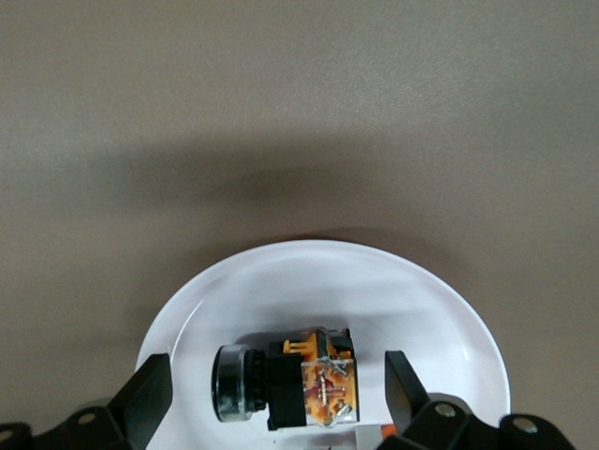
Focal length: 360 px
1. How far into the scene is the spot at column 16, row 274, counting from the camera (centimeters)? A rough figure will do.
19
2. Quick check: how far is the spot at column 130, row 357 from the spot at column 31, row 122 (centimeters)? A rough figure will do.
13
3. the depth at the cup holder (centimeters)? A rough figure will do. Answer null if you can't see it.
null
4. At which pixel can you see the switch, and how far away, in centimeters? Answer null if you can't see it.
column 292, row 382, 16 centimetres
